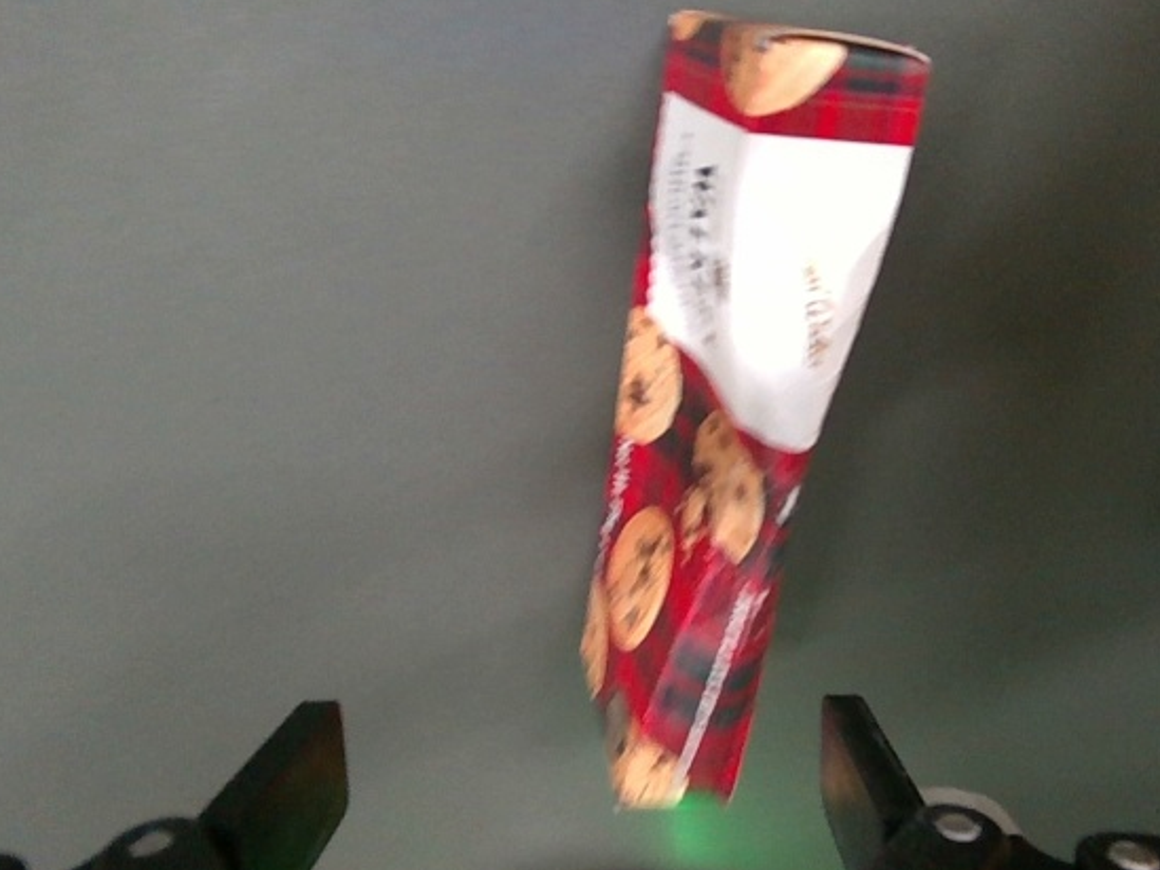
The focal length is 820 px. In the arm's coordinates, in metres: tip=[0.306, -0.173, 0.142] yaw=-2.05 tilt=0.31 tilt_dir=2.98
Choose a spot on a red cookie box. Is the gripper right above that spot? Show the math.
Red cookie box: pixel (725, 410)
Going straight down, the gripper lands at: (559, 413)
Error right in the image ≈ 0.045 m
Error up in the image ≈ 0.027 m
Image right, in the arm's axes = (cos(yaw), sin(yaw)) = (cos(-2.05), sin(-2.05)) = (-0.461, -0.887)
Image up, in the arm's axes = (-sin(yaw), cos(yaw)) = (0.887, -0.461)
Move = error right × image right + error up × image up = 0.045 × (-0.461, -0.887) + 0.027 × (0.887, -0.461) = (0.003, -0.052) m
Goal = tip + move = (0.306, -0.173) + (0.003, -0.052) = (0.309, -0.225) m
Length of the move = √(0.003² + (-0.052)²) = 0.052 m
Lined up (within 0.02 m)? 0.052 ≥ 0.02, so no
